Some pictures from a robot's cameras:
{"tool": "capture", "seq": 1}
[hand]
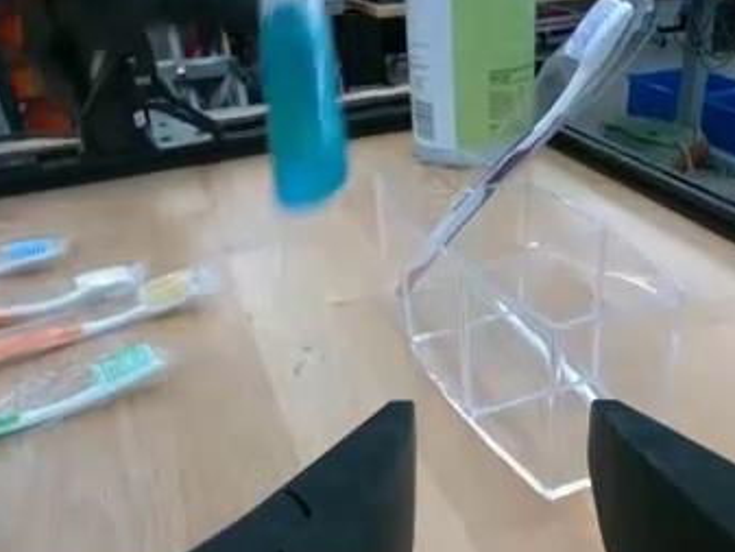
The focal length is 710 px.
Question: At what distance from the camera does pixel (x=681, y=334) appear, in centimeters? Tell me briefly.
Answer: Its depth is about 35.0 centimeters.

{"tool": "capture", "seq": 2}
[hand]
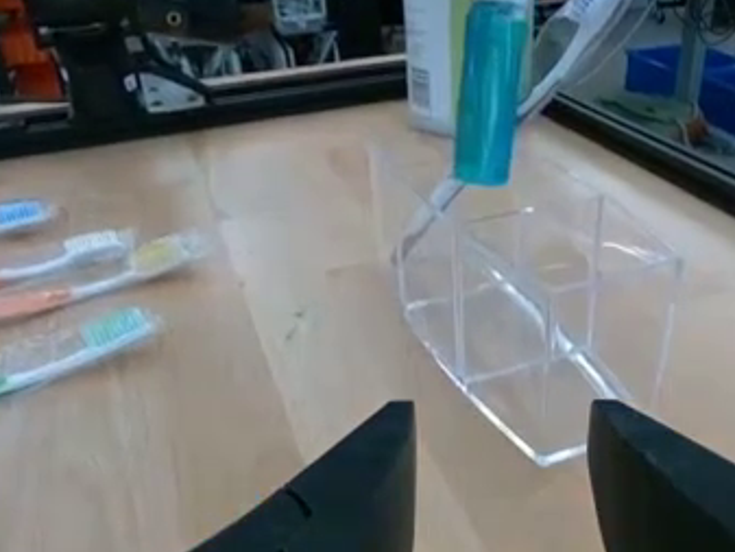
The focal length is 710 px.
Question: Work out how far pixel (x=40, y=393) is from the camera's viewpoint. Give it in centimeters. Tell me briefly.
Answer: I'd estimate 32.9 centimeters.

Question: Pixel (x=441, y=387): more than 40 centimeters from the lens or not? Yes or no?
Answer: no

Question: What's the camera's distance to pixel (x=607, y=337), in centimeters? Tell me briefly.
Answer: Maybe 33.2 centimeters.

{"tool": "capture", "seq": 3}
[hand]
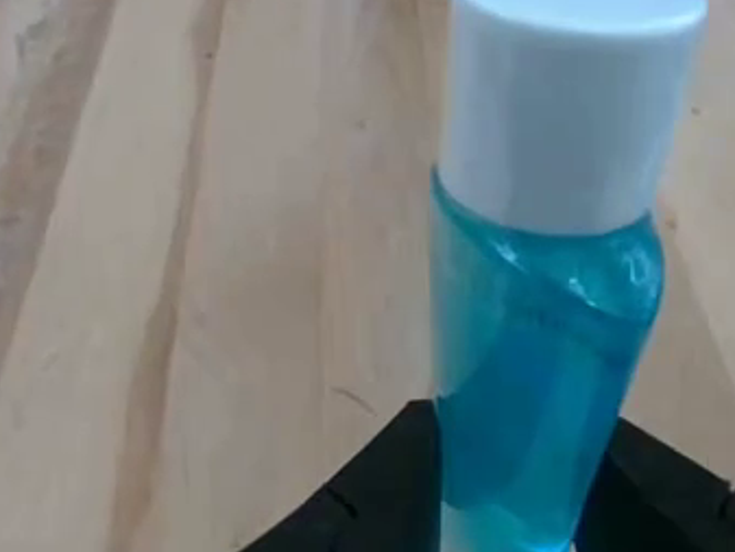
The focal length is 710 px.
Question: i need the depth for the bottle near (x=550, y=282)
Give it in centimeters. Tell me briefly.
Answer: I'd say 6.6 centimeters.

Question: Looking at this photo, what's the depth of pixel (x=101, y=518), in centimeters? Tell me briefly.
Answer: 19.0 centimeters from the camera.

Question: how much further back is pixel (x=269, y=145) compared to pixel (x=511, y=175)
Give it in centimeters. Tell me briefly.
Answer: Roughly 22.3 centimeters.

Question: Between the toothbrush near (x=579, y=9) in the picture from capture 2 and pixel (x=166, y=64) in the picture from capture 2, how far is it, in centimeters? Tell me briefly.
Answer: Around 44.0 centimeters, point to point.

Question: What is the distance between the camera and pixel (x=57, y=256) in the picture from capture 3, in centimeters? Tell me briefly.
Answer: Roughly 24.3 centimeters from the viewpoint.

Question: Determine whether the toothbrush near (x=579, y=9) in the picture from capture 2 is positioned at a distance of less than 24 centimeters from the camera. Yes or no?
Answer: no

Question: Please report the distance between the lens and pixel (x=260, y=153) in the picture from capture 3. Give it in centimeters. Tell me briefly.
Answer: Looks like 28.3 centimeters.

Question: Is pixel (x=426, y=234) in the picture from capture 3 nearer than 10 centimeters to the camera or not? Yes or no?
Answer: no

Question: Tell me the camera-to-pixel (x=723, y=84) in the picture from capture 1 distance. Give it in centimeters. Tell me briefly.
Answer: Close to 302.6 centimeters.

